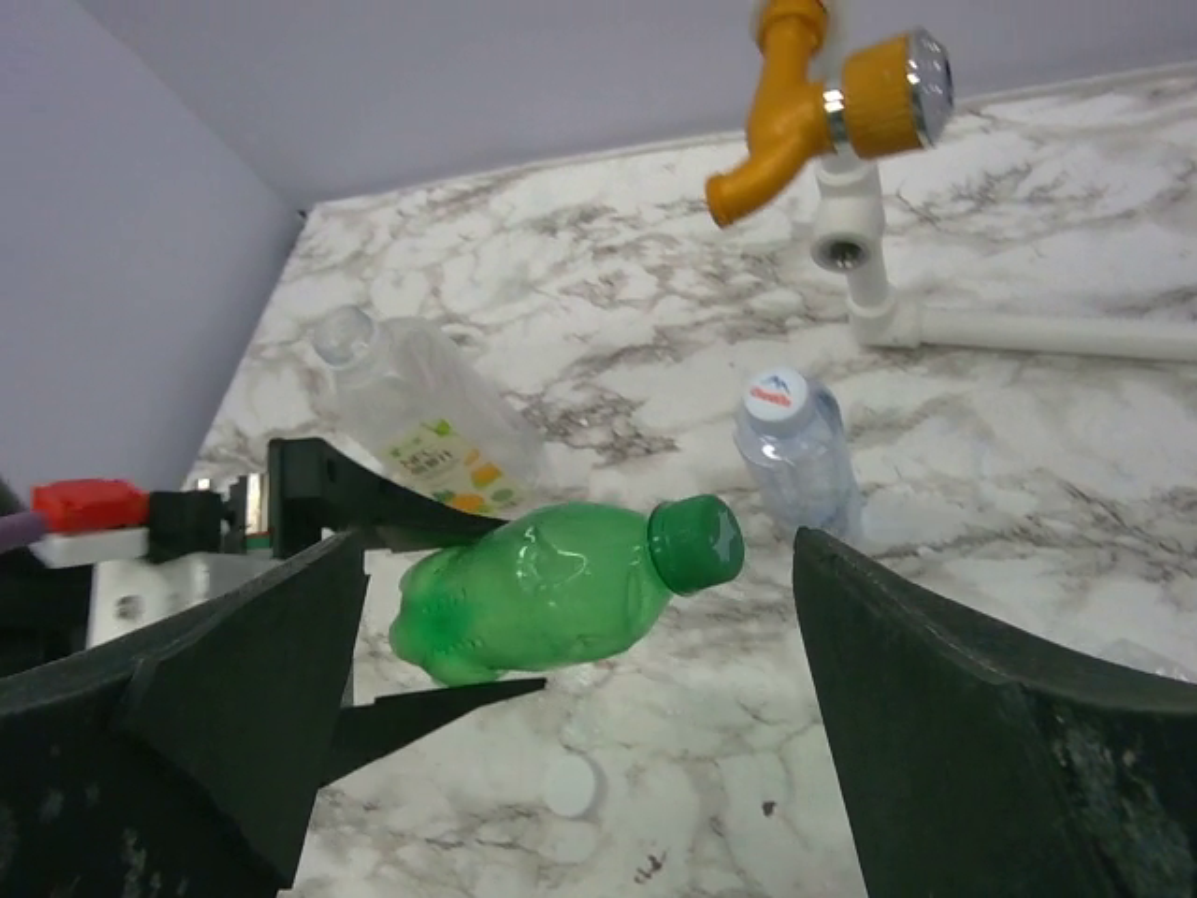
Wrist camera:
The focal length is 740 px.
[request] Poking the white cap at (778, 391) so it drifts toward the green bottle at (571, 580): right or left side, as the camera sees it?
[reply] right
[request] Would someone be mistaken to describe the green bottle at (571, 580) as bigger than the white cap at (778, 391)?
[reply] no
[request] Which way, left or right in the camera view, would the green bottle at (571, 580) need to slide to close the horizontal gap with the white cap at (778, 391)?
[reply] right
